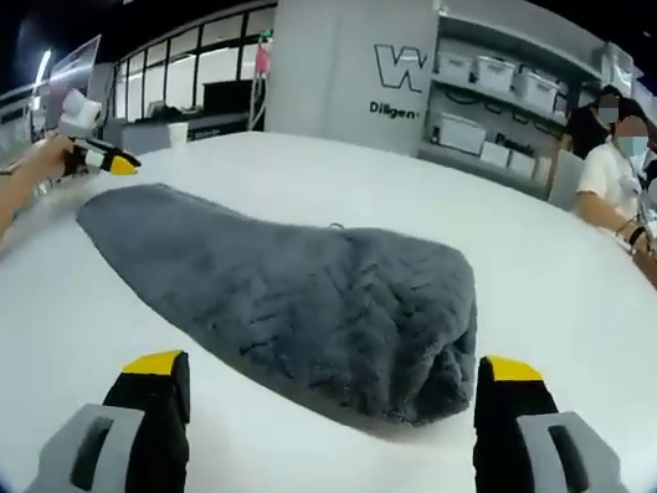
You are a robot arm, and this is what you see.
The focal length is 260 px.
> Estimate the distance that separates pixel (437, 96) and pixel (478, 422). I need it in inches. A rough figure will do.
105 inches
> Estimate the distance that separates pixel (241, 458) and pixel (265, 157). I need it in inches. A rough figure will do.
26 inches
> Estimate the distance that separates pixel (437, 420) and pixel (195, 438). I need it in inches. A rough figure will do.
5 inches
